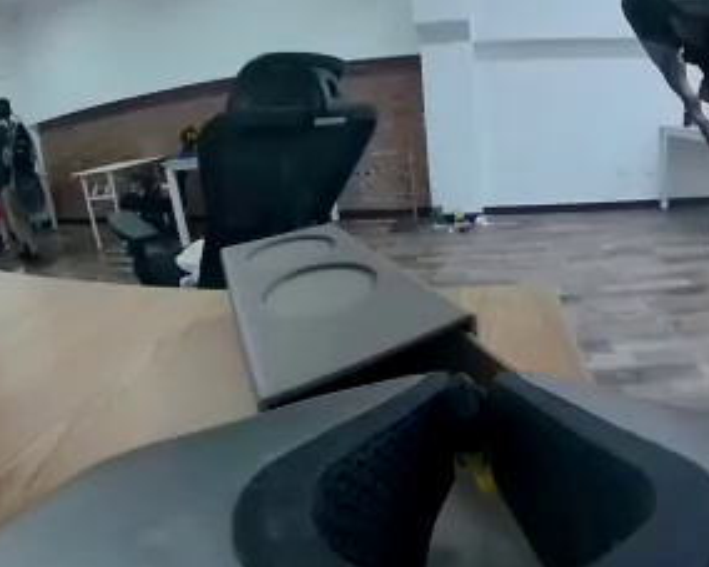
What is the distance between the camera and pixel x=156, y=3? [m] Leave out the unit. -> 3.15
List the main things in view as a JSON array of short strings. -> ["gripper", "grey box with round recesses", "wooden table", "black office chair", "white tables", "brick wall section", "person", "wood-look floor"]
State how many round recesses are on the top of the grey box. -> There are two round recesses on top of the grey box.
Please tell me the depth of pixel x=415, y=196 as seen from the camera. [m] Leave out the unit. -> 3.16
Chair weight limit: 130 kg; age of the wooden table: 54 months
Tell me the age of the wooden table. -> The wooden table is 54 months old.
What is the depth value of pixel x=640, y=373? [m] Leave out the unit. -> 1.12
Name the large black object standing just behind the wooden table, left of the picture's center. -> An office chair
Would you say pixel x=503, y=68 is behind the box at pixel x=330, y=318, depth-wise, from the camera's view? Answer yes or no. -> Yes
